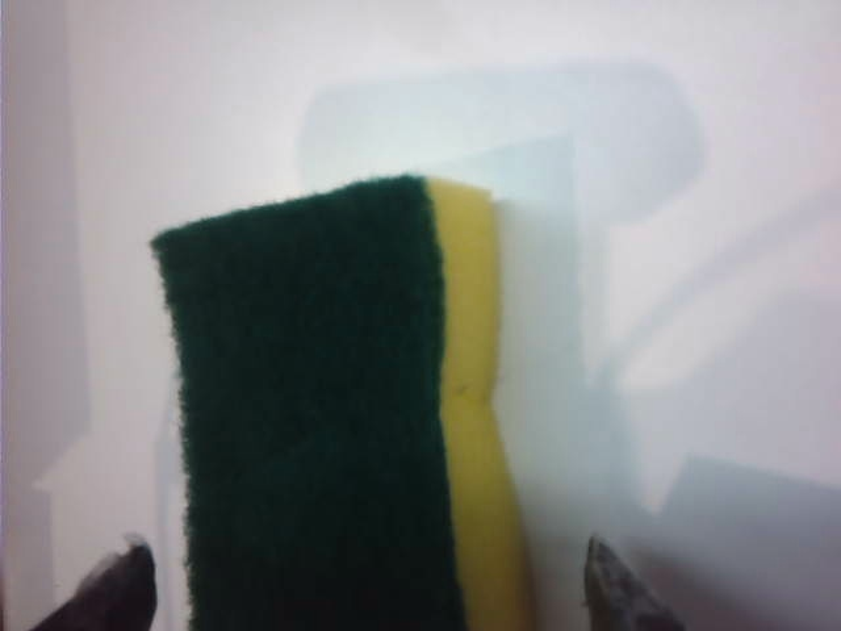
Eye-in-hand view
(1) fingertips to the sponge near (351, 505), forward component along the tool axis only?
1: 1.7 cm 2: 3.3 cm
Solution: 1
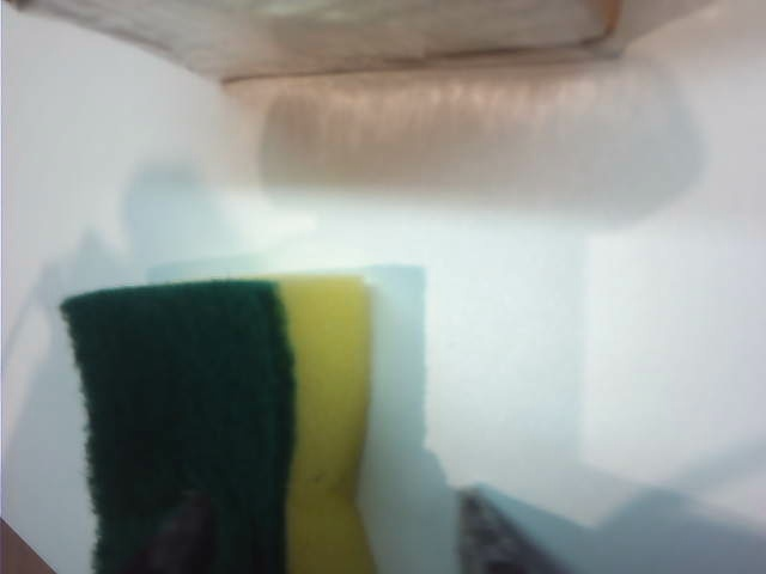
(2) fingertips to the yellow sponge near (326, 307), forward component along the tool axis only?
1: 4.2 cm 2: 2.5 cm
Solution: 2
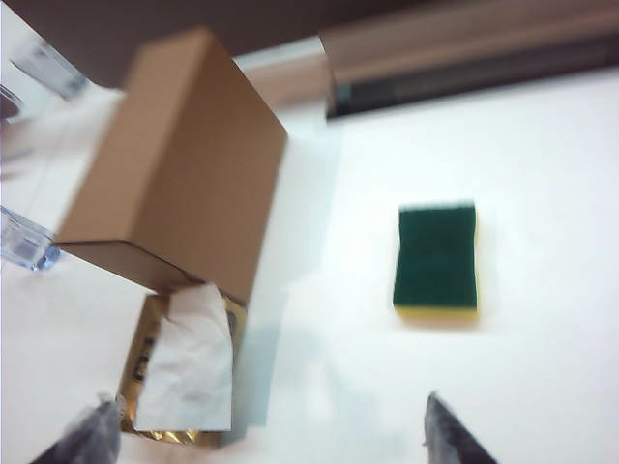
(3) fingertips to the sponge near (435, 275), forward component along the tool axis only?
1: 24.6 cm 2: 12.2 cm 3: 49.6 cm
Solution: 1
